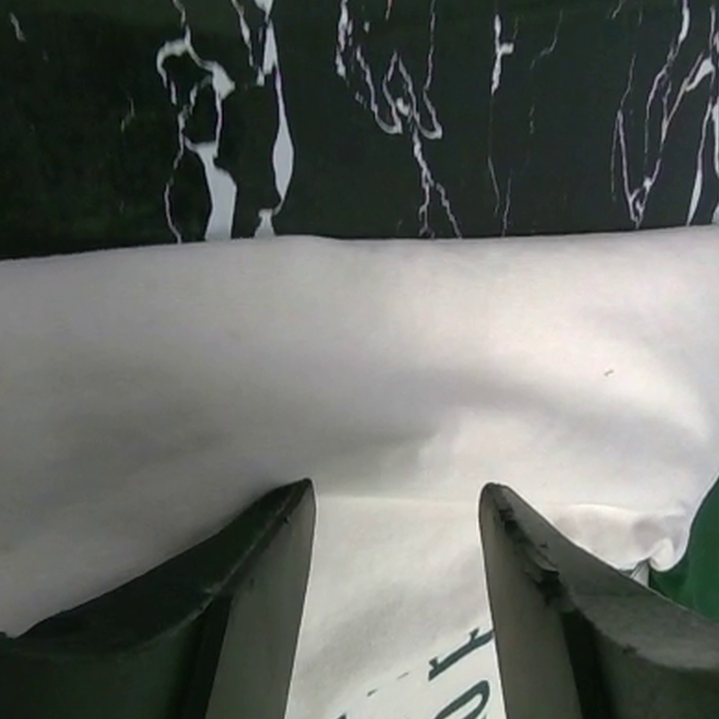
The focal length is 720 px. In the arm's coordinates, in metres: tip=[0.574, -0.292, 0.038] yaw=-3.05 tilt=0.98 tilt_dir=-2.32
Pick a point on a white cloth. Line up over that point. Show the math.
White cloth: at (267, 363)
Where the gripper would land: (345, 482)
Gap right in the picture ≈ -0.020 m
Gap up in the picture ≈ 0.030 m
Picture right, in the arm's axes = (cos(yaw), sin(yaw)) = (cos(-3.05), sin(-3.05)) = (-0.996, -0.091)
Picture up, in the arm's axes = (-sin(yaw), cos(yaw)) = (0.091, -0.996)
Move = gap right × picture right + gap up × picture up = -0.020 × (-0.996, -0.091) + 0.030 × (0.091, -0.996) = (0.023, -0.028) m
New position = tip + move = (0.574, -0.292) + (0.023, -0.028) = (0.597, -0.320) m
Distance to move = √(0.023² + (-0.028)²) = 0.036 m
Lined up to begin with (within 0.02 m)? 0.036 ≥ 0.02, so no
